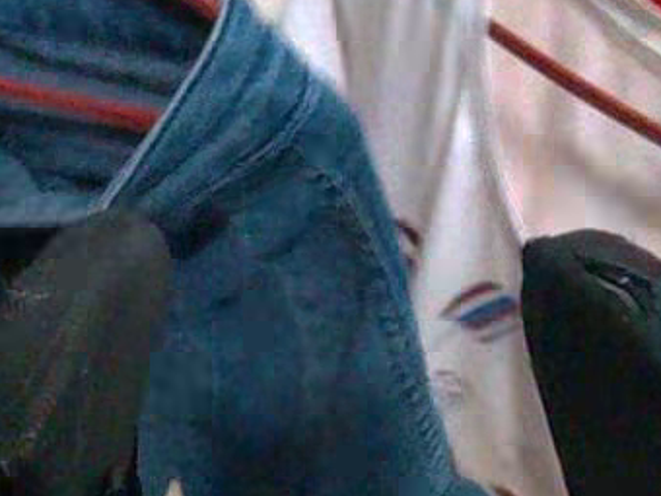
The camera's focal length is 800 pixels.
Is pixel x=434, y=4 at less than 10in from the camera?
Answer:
Nope.
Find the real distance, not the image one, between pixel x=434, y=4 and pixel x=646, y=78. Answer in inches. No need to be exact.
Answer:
4in.
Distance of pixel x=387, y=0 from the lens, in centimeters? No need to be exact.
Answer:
39cm.
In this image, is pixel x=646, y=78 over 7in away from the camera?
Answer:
Yep.
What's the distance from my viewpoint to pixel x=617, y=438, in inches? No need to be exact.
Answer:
3in.
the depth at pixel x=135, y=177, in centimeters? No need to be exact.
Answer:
20cm.
